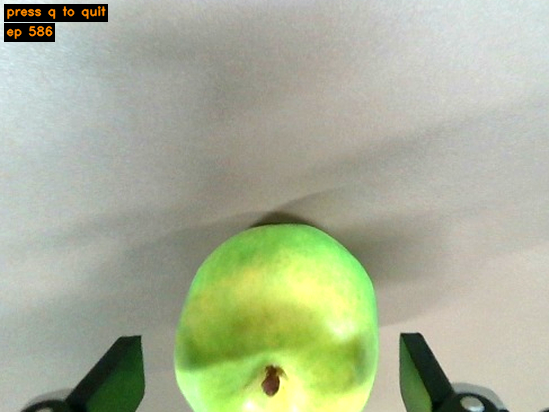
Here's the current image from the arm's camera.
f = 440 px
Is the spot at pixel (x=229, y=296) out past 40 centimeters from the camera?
Nope.
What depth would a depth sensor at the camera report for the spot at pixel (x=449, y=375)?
That's 23.8 centimeters.
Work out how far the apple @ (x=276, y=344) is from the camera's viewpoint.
Depth: 14.6 centimeters.
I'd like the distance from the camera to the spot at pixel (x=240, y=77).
The depth is 16.9 centimeters.
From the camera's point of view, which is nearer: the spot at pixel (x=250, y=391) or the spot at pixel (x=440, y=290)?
The spot at pixel (x=250, y=391) is closest.
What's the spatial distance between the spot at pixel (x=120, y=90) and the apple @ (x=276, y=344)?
The distance is about 11.5 centimeters.
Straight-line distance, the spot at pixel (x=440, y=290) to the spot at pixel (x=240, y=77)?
Estimated: 13.8 centimeters.
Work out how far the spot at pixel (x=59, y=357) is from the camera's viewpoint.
Roughly 25.3 centimeters.
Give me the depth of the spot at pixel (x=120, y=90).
Roughly 17.7 centimeters from the viewpoint.
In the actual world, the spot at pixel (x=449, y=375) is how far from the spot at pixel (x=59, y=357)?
Somewhere around 21.6 centimeters.
